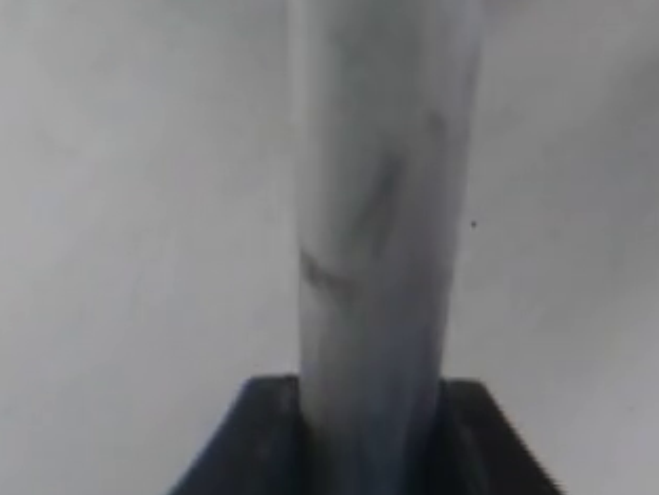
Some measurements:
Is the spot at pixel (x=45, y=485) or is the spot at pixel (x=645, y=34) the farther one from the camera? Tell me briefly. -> The spot at pixel (x=45, y=485) is more distant.
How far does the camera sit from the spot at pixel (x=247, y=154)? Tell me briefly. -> It's roughly 314 mm from the lens.
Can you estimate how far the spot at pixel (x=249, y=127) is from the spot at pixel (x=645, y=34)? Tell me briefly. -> The distance is about 118 mm.
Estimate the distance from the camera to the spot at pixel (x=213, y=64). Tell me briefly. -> Estimated at 310 mm.
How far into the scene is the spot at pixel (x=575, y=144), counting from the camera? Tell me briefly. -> I'd estimate 295 mm.
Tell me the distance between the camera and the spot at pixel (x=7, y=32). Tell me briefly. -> I'd say 319 mm.
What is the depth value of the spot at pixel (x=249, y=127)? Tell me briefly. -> 312 mm, roughly.
